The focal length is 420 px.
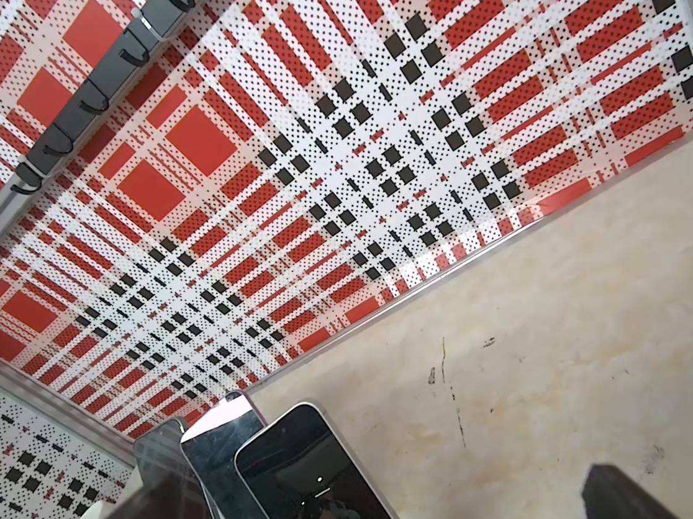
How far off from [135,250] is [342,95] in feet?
1.36

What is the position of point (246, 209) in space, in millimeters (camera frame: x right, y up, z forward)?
(-147, 70, 647)

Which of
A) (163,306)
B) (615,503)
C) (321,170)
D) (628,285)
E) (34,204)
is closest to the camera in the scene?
(615,503)

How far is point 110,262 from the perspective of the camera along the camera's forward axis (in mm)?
721

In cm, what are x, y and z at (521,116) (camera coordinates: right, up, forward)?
(22.7, 17.1, 52.2)

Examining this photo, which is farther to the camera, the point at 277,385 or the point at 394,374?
the point at 277,385

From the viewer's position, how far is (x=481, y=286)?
1.723ft

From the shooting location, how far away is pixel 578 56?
47.3 cm

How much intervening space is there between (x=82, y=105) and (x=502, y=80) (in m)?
0.51

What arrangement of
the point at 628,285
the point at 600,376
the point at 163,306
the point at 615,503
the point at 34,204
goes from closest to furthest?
the point at 615,503
the point at 600,376
the point at 628,285
the point at 34,204
the point at 163,306

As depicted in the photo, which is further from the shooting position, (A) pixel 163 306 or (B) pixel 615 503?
(A) pixel 163 306

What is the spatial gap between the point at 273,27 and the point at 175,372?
0.64m

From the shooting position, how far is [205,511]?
0.41 meters

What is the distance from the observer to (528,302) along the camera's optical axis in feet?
1.48

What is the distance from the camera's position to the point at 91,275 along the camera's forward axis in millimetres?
739

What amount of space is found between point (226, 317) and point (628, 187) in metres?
0.65

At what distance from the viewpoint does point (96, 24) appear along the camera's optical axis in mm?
525

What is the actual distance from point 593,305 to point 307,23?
1.407 feet

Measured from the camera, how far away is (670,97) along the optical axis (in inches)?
18.53

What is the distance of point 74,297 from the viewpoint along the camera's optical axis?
768 millimetres

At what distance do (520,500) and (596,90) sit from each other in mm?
441

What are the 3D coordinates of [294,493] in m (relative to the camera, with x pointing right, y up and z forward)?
(-0.033, -0.142, 0.270)

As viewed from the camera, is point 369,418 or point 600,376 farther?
point 369,418
